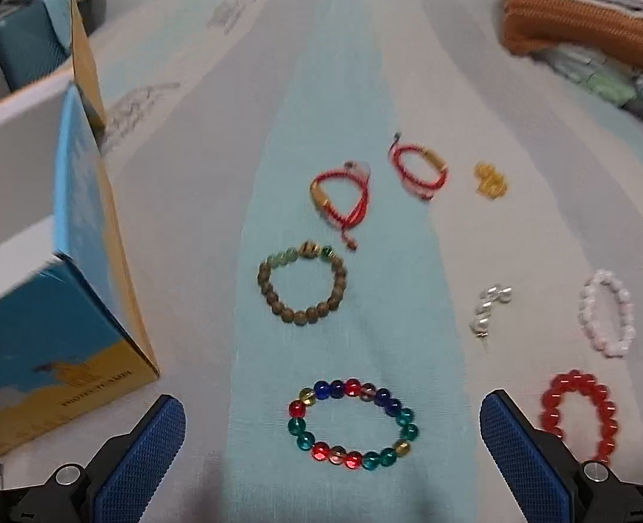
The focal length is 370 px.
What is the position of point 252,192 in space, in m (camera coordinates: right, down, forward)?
(-0.059, -0.060, 0.306)

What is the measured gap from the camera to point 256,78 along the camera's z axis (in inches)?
19.83

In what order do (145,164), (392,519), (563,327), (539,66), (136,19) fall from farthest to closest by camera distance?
1. (136,19)
2. (539,66)
3. (145,164)
4. (563,327)
5. (392,519)

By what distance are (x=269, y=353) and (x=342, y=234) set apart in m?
0.11

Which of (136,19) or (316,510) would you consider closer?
(316,510)

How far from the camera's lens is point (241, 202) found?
298mm

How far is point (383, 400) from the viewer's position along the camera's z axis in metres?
0.20

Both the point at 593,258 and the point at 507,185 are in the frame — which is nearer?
the point at 593,258

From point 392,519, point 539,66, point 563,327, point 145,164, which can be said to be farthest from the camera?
point 539,66

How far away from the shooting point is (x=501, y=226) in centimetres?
28.5

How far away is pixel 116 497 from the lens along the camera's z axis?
0.06m

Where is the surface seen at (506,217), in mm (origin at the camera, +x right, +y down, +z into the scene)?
(162, -42, 292)

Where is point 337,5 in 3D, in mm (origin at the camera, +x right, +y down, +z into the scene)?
(38, -712, 827)

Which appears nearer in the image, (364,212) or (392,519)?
(392,519)

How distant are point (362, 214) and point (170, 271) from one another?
152 millimetres

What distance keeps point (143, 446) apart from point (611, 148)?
670mm

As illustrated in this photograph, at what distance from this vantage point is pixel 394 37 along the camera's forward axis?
0.67 m

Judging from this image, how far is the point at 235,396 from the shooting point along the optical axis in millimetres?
197

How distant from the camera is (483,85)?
53.3 centimetres

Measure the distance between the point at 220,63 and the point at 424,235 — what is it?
52.1cm

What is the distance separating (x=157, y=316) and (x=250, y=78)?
1.384 ft

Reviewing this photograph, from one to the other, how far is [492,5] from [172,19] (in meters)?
1.02

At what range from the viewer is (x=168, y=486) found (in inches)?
6.39
